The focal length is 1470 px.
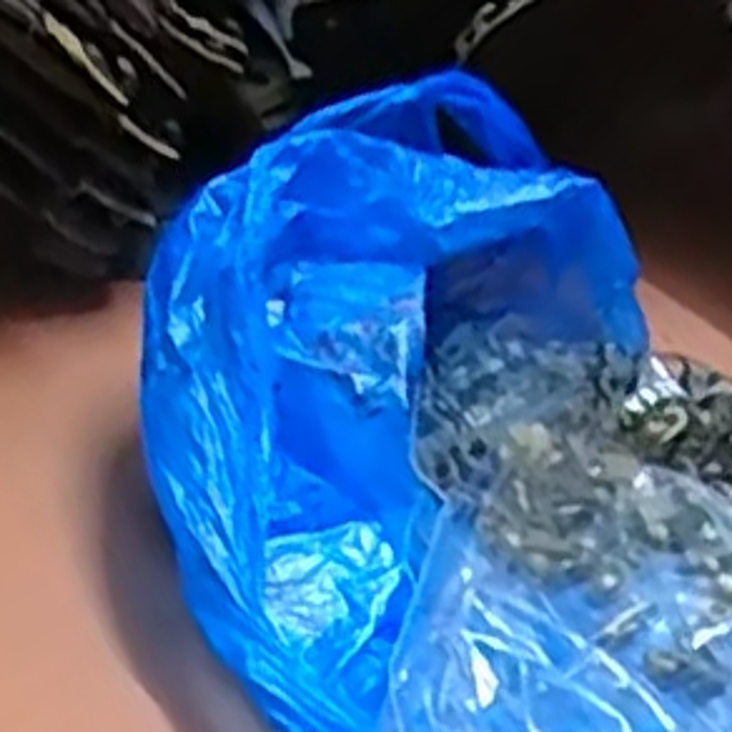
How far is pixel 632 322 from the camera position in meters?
0.472

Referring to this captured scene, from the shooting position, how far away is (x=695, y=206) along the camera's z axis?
0.658 m

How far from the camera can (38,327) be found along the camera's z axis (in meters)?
0.443

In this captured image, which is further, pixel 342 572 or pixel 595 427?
pixel 595 427

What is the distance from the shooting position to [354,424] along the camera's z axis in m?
0.365

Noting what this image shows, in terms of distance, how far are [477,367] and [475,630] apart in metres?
0.101

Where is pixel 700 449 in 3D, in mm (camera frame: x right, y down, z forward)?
(93, 24, 416)

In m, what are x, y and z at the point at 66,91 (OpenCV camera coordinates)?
(-0.081, -0.074, 0.403)

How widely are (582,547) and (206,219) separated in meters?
0.134

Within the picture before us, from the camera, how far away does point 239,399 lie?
35.6cm

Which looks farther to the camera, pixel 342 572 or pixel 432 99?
pixel 432 99

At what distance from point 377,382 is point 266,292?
1.47 inches

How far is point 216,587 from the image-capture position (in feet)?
1.083

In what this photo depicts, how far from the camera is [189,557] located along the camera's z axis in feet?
1.091

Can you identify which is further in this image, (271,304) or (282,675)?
(271,304)

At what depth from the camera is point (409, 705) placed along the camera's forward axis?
324 mm

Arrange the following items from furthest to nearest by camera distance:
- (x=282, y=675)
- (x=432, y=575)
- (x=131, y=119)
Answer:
1. (x=131, y=119)
2. (x=432, y=575)
3. (x=282, y=675)

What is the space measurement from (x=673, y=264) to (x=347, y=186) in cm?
32.4

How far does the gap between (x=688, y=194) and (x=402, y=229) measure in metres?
0.273

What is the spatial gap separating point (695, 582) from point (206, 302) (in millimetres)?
151

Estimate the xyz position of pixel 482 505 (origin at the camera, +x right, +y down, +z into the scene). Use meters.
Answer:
(0.032, 0.038, 0.402)

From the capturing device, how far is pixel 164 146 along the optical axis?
428 mm

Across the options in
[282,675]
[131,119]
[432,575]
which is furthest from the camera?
[131,119]
